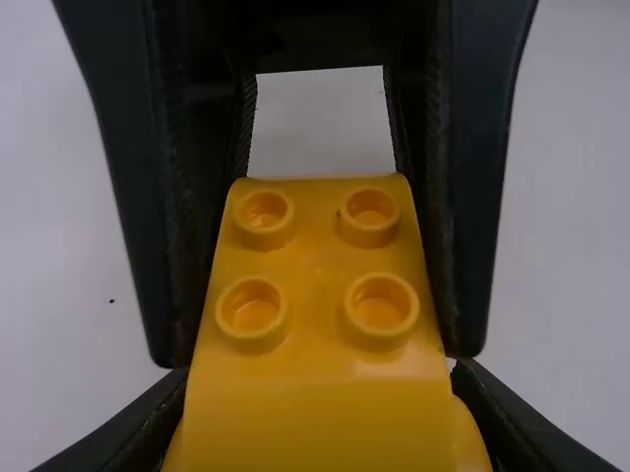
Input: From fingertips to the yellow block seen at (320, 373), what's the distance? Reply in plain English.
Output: The separation between the fingertips and the yellow block seen at (320, 373) measures 2 in.
